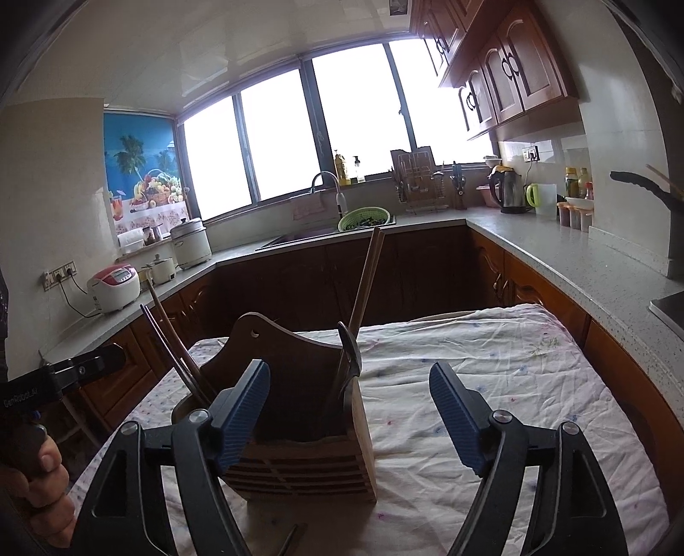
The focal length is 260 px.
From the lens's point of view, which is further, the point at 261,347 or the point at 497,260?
the point at 497,260

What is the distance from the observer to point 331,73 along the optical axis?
154.1cm

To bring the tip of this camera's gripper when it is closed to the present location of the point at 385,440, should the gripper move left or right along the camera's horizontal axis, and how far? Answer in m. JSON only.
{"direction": "right", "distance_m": 0.041}

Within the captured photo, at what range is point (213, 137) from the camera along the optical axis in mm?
1856

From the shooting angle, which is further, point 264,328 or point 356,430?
point 264,328

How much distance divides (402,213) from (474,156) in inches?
30.70

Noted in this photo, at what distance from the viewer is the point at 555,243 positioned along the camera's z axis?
1.892 ft

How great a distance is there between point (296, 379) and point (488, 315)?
37.7cm

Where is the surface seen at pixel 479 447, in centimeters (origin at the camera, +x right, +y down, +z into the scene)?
(3.6, 4.2, 5.7)

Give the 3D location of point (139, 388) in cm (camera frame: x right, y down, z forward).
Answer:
(-90.4, 41.1, 82.1)

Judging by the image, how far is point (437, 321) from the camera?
0.457 meters

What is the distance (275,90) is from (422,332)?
88.67 inches

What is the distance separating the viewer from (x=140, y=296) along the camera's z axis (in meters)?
1.097

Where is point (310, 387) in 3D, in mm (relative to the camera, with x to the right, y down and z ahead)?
(-30, 75, 201)

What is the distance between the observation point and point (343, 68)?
1.508m

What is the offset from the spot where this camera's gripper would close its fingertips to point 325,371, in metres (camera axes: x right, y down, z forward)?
(-0.019, 0.024, 0.070)

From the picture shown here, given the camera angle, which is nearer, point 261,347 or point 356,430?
point 356,430

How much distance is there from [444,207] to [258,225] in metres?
1.369

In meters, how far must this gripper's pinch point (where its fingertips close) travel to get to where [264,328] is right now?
0.093

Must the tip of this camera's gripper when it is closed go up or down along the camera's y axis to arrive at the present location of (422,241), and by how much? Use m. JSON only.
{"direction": "up", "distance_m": 0.285}

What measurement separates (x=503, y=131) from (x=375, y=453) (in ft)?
5.593

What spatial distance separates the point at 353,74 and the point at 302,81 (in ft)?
1.354

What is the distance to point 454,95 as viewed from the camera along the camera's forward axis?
53.09 inches

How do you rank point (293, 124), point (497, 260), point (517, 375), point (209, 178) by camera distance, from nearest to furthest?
point (517, 375)
point (497, 260)
point (293, 124)
point (209, 178)

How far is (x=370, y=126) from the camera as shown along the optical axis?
5.524 feet

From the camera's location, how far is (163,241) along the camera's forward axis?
159.7 cm

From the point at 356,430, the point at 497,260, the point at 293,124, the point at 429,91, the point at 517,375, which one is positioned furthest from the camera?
the point at 293,124
